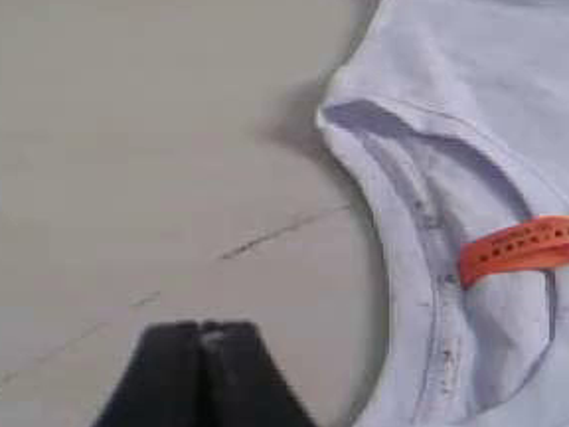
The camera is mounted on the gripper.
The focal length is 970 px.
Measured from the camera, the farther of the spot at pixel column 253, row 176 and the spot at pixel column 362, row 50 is the spot at pixel column 362, row 50.
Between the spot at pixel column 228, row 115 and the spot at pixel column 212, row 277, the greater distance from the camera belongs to the spot at pixel column 228, row 115.
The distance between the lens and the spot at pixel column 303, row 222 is 40.0 centimeters.
